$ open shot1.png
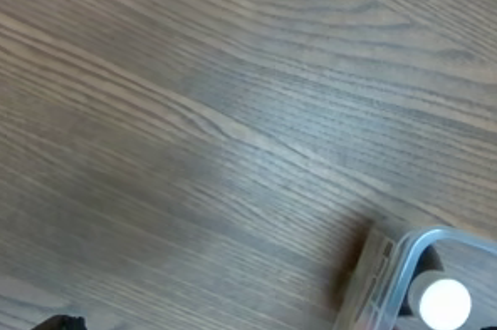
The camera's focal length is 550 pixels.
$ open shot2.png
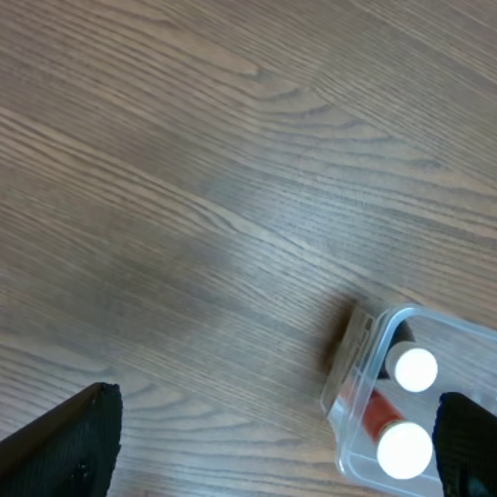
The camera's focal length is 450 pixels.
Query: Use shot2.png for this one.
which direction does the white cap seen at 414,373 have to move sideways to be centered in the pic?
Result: Left
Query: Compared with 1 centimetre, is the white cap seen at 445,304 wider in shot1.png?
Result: Yep
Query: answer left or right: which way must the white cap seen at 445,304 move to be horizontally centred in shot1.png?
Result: Left
